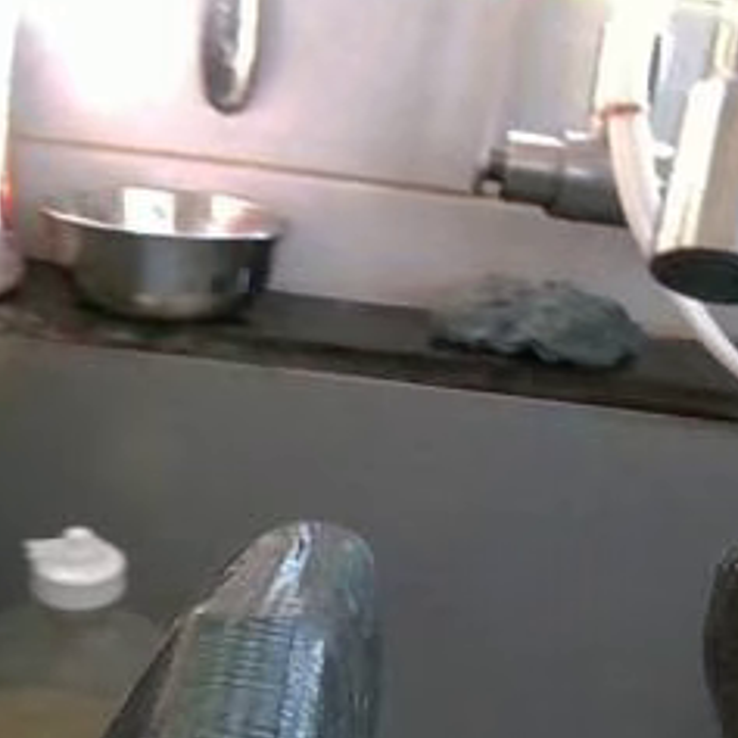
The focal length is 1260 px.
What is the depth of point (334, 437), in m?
0.425
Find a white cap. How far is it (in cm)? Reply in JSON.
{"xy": [79, 568], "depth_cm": 39.1}
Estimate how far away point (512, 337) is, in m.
0.434
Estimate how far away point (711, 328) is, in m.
0.402
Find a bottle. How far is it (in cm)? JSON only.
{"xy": [51, 674], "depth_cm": 40.3}
